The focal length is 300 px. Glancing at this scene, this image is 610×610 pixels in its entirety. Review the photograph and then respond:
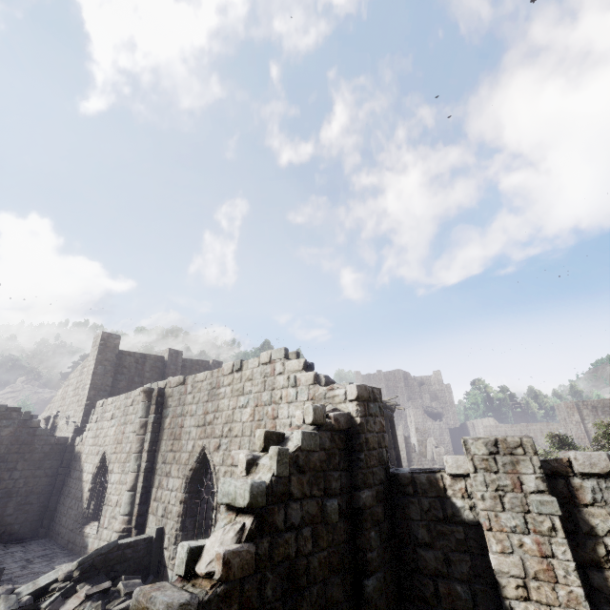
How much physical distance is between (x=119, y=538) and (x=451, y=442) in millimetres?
57736

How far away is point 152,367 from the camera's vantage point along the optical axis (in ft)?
78.1

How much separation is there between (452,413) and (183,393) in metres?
67.2

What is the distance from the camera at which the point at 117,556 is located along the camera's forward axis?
9.44 metres

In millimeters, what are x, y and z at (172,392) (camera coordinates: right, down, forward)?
(-5616, 3710, 12977)

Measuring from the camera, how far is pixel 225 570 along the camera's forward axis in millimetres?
4094

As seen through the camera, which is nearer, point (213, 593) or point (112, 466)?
point (213, 593)

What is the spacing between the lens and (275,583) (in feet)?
15.2

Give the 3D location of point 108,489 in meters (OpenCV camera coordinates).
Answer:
(-8.95, 8.39, 13.88)

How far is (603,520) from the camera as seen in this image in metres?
5.60

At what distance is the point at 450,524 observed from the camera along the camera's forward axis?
6516 millimetres

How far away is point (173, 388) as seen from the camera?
13.0m

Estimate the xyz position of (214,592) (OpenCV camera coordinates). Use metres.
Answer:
(-1.16, 3.71, 3.94)

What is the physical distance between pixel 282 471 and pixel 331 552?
1.94 meters

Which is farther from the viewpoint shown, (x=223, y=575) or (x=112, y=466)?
(x=112, y=466)

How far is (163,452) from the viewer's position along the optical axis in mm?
12070

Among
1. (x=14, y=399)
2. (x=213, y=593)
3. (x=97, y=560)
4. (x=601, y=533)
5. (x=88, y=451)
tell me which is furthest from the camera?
(x=14, y=399)

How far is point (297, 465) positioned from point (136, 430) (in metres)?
10.1

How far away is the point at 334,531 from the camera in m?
5.85

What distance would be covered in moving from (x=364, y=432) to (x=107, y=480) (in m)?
13.6

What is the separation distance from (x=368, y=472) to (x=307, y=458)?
5.83 feet

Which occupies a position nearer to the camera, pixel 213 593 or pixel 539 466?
pixel 213 593

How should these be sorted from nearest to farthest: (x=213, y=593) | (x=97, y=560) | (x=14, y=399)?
(x=213, y=593), (x=97, y=560), (x=14, y=399)
